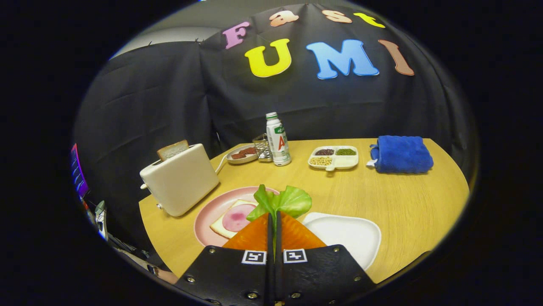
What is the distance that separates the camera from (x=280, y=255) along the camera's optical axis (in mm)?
64

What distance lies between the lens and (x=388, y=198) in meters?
0.236

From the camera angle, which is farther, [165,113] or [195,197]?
[165,113]

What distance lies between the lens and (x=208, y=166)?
0.388 meters

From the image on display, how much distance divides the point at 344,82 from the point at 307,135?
0.411 meters

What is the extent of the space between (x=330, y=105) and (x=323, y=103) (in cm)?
4.2

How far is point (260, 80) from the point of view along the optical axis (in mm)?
773

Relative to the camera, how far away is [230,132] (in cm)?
96.4

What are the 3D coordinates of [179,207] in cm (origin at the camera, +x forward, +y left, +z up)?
(28.3, 25.6, -14.8)

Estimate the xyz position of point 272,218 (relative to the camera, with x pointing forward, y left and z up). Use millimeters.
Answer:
(125, 3, -67)

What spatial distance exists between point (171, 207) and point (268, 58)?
1.010 metres

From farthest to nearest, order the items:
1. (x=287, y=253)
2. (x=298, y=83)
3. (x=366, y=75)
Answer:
(x=298, y=83) → (x=366, y=75) → (x=287, y=253)

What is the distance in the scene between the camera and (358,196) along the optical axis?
28.3 centimetres

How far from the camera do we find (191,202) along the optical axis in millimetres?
319

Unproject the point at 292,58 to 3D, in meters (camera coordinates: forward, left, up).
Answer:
(0.618, -0.099, 0.691)

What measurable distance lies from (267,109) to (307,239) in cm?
86.3

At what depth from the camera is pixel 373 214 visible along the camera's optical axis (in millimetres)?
215

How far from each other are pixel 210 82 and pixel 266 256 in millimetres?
1116

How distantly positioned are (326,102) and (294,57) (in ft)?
1.258

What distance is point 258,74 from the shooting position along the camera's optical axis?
0.758 meters

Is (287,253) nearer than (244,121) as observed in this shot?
Yes

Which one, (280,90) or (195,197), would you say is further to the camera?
(280,90)

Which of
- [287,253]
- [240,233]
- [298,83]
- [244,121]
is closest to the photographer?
[287,253]
